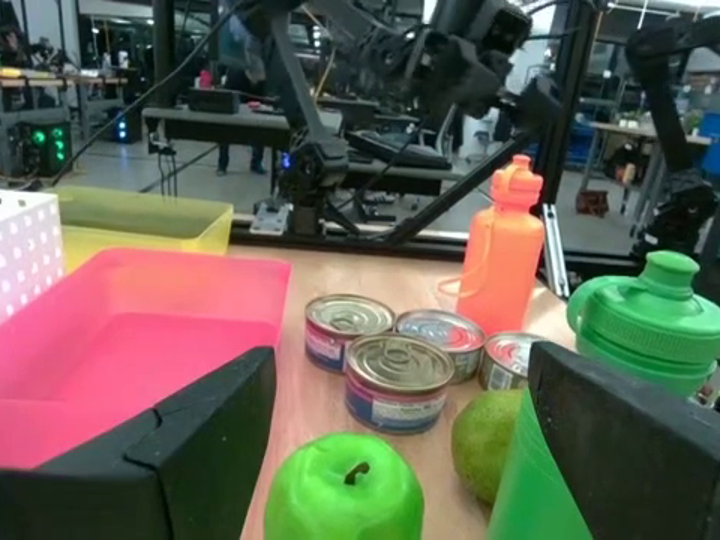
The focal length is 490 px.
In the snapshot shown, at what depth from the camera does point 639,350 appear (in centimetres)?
17.3

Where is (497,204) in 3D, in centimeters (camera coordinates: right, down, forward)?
(13.5, -6.4, 48.1)

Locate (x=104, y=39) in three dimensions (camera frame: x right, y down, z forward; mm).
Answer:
(-2337, -2103, 4405)

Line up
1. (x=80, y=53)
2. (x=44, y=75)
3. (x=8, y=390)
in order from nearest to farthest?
1. (x=8, y=390)
2. (x=44, y=75)
3. (x=80, y=53)

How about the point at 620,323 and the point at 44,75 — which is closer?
the point at 620,323

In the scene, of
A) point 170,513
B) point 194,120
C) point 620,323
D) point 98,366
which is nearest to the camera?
point 170,513

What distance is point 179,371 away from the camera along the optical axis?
0.410 metres

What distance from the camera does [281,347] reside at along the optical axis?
1.534 ft

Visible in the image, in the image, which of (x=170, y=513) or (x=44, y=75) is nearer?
(x=170, y=513)

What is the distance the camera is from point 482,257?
478 mm

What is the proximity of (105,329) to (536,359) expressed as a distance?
45.7 centimetres

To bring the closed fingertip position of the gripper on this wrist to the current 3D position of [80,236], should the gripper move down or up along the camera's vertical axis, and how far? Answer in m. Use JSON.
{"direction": "up", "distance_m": 0.057}

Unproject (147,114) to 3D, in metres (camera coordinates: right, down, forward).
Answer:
(-0.499, -0.365, 1.136)

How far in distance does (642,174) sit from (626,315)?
5.132 meters

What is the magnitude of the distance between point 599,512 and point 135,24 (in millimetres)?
5345

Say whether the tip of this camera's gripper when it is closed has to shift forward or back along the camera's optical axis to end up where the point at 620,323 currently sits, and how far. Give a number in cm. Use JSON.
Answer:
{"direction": "forward", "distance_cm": 6.6}

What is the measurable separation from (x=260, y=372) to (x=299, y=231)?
670 mm

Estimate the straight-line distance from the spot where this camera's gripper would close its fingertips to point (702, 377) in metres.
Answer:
0.135

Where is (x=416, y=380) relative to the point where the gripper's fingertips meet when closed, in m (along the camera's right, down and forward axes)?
(0.032, 0.061, 0.250)

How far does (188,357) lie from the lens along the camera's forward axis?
1.415 feet

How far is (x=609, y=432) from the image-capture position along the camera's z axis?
77mm

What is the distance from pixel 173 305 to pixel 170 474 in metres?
0.466

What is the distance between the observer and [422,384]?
0.353 metres

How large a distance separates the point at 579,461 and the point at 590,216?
4728 mm

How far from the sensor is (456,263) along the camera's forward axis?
76.2 centimetres

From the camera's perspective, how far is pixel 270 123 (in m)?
1.128

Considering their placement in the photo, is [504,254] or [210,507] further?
[504,254]
